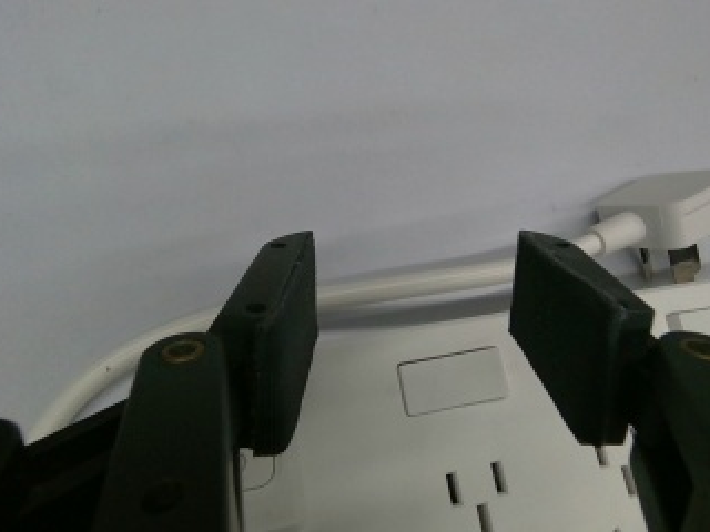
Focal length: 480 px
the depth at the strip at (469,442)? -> 0.124 m.
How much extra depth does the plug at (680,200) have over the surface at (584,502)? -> 0.020 m.
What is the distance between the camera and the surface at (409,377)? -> 0.126 m.
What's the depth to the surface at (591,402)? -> 0.080 m.
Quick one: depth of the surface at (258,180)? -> 0.163 m.
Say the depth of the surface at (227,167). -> 0.163 m.
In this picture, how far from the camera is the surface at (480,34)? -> 0.195 m.
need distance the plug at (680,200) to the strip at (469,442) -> 0.100 m.
